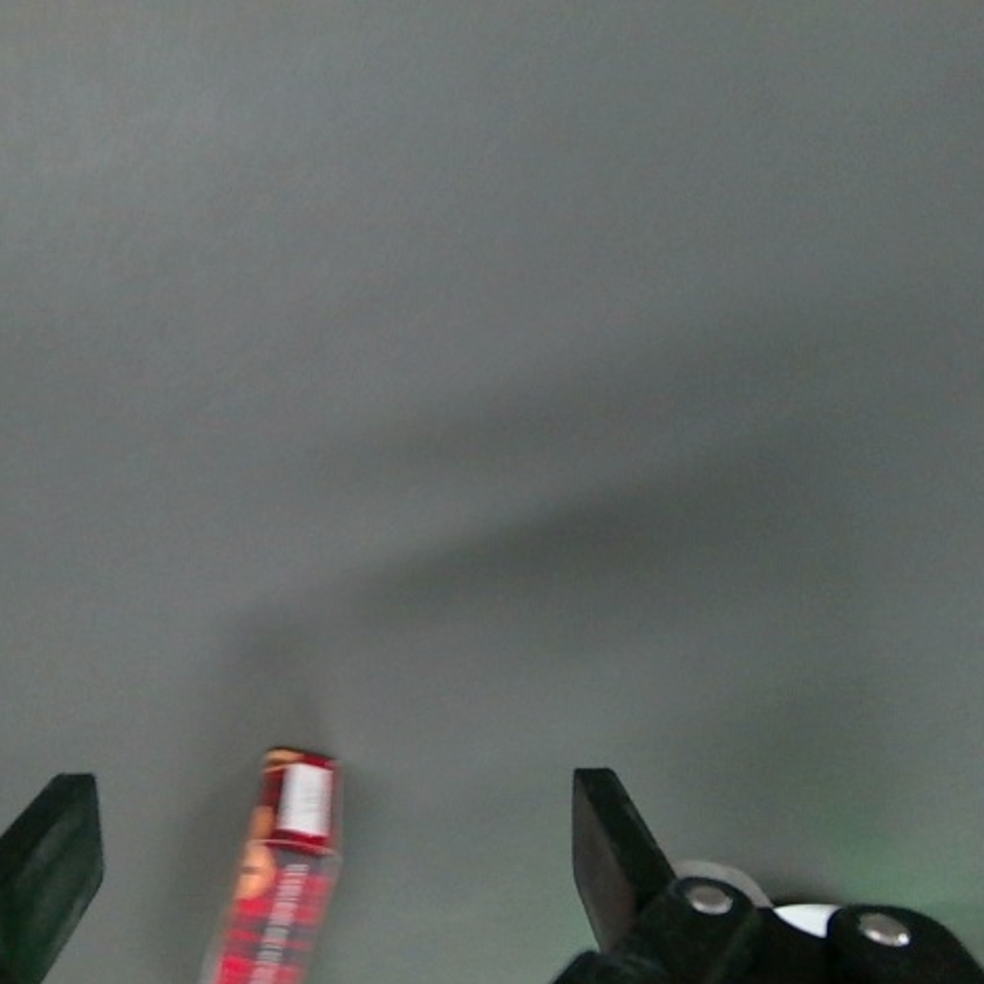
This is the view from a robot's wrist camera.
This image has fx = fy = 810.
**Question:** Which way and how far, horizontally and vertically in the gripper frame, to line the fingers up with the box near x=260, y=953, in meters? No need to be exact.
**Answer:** 0.06 m to the left / 0.27 m down.

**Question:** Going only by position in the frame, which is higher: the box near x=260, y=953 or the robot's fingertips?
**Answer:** The robot's fingertips.

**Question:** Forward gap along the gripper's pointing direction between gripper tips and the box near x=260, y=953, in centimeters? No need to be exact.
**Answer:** 29 cm.

